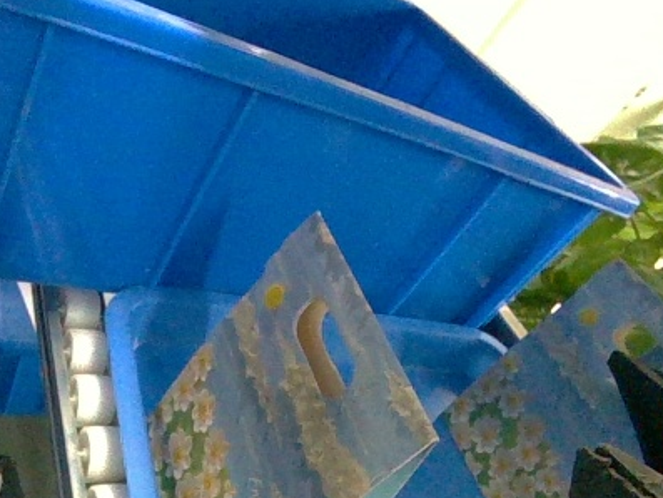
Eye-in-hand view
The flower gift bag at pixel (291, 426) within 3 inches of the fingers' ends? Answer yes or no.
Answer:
No
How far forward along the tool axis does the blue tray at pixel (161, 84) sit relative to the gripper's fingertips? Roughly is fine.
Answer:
It's 10 inches.
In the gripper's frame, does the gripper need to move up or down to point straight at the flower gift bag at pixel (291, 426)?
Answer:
Shift down.
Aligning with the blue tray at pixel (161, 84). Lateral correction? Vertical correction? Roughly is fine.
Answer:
2 inches left and 0 inches up, roughly.
